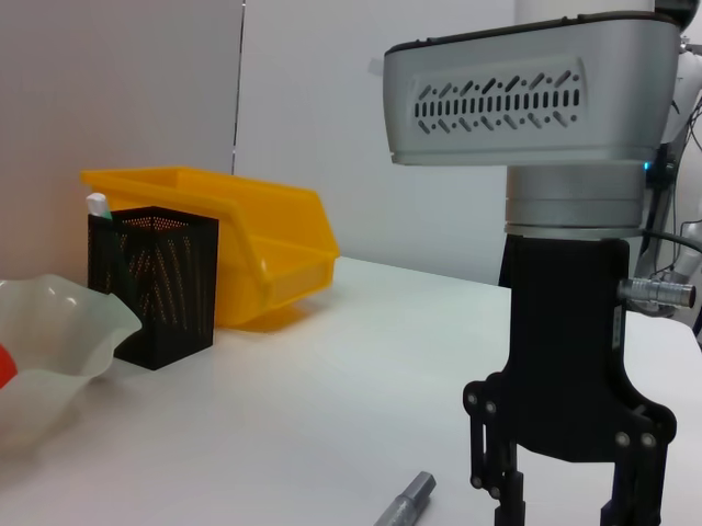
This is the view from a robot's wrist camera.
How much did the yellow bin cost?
The photo cannot show its price.
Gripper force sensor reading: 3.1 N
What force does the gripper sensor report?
3.1 N
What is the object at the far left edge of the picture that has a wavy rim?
A white bowl
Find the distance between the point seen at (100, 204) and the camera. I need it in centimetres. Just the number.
50.1
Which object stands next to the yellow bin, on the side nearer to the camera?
A black mesh pen holder stands next to the yellow bin.
